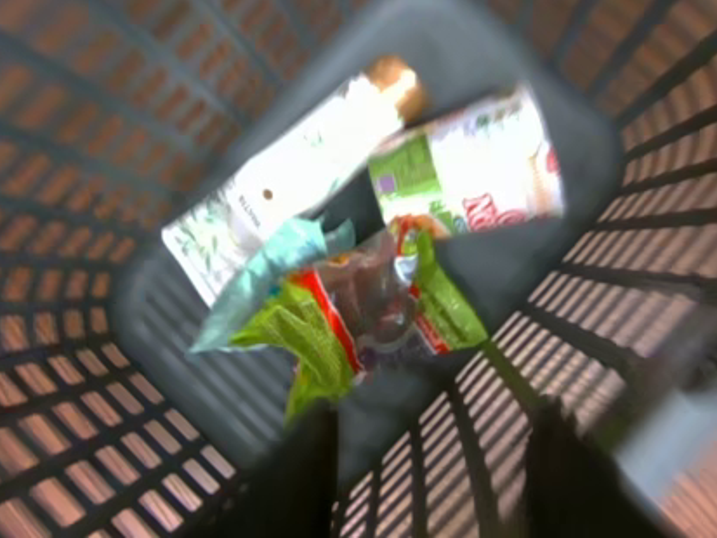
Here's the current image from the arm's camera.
> Which way, and how far, should the hand shift sideways to be centered on the basket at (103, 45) (centimetres)? Format: JSON Count left as positive.
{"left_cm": 15.2}
> How far must the end effector move forward until its tips are level with the basket (centimetres)? Format: JSON
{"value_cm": 20.5}
